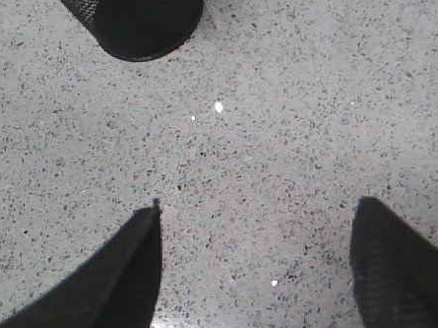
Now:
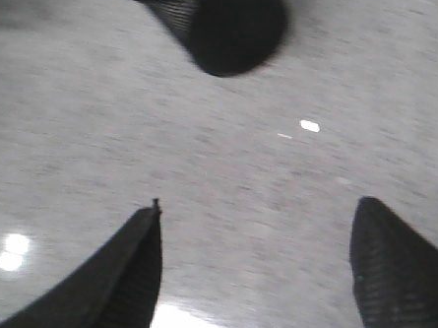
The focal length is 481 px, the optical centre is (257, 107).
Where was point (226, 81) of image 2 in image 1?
[134, 64]
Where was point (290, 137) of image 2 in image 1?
[198, 119]
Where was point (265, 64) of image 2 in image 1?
[175, 48]
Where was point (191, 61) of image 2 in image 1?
[96, 45]
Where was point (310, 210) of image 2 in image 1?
[215, 191]
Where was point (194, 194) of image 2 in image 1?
[97, 180]
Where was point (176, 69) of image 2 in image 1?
[84, 53]
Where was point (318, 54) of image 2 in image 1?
[229, 38]
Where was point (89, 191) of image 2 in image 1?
out of view
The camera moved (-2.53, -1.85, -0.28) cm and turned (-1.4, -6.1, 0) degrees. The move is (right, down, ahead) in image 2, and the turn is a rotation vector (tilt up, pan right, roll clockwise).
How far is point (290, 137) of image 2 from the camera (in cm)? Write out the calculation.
Same point in image 1: (198, 119)
Lens distortion: small
Corrected for the turn = (198, 119) rotated by (1.4, 6.1, 0) degrees = (250, 107)
Disparity in x = 250 - 290 = -40 px
Pixels from centre = 250 - 257 = -7 px
Depth = (focal length * move right - pixels from centre * move ahead) / disparity = (481 * (-2.53) - (-7) * (-0.28)) / (-40) = (-1216.93 - 1.96) / (-40) = -1218.89 / (-40) = 30.5 cm
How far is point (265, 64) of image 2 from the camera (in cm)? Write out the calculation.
Same point in image 1: (175, 48)
Lens distortion: small
Corrected for the turn = (175, 48) rotated by (1.4, 6.1, 0) degrees = (227, 37)
Disparity in x = 227 - 265 = -38 px
Pixels from centre = 227 - 257 = -30 px
Depth = (focal length * move right - pixels from centre * move ahead) / disparity = (481 * (-2.53) - (-30) * (-0.28)) / (-38) = (-1216.93 - 8.4) / (-38) = -1225.33 / (-38) = 32.2 cm
